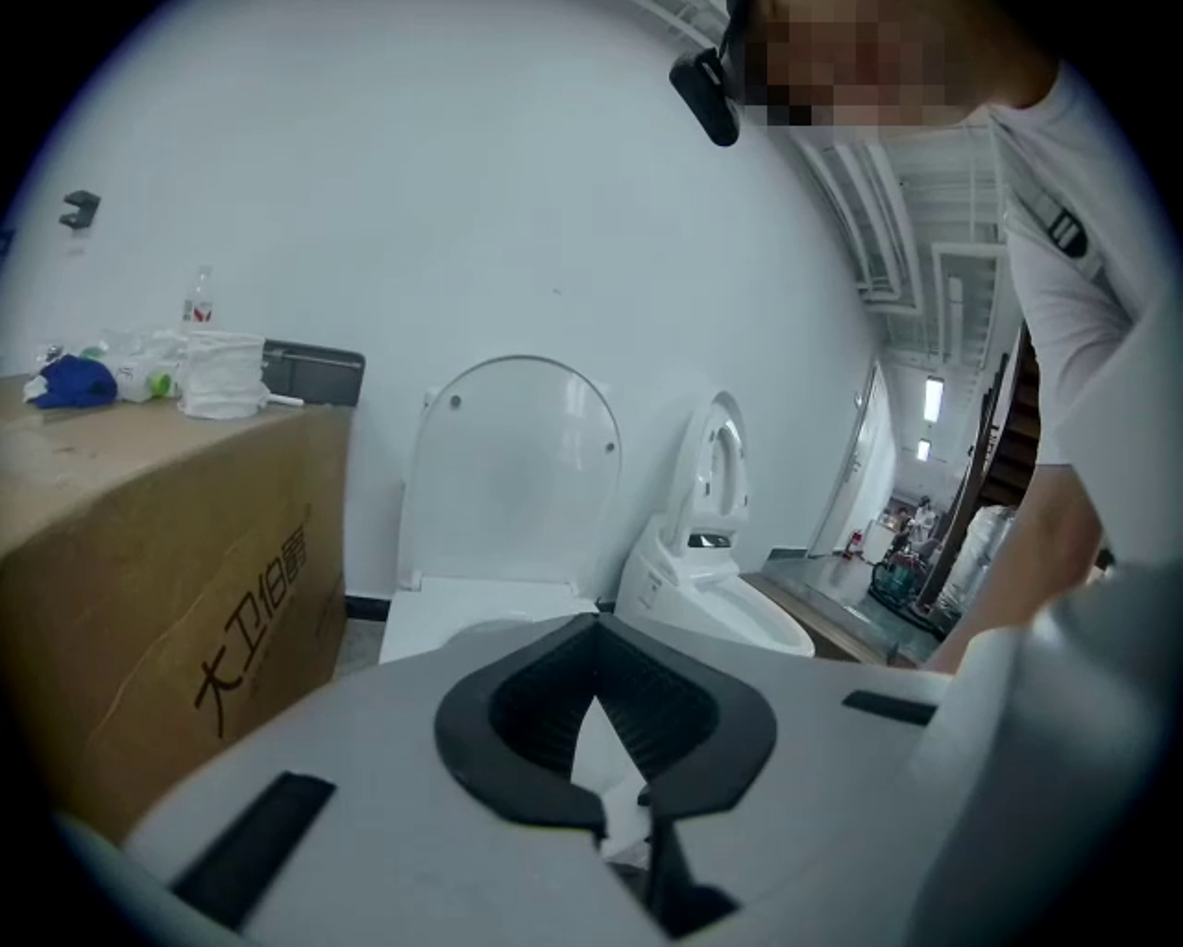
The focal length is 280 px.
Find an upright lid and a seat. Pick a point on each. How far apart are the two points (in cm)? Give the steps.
Upright lid: pixel (514, 472), depth: about 44.3 cm
Seat: pixel (444, 609), depth: about 36.7 cm
Difference in the image plane: about 22.8 cm
Depth difference = 44.3 - 36.7 = 7.6 cm
Distance = sqrt(difference in the image plane^2 + depth difference^2) = sqrt(22.8^2 + 7.6^2) = 24.0 cm
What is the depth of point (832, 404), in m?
1.598
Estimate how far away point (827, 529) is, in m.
2.299
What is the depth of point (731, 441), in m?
0.961
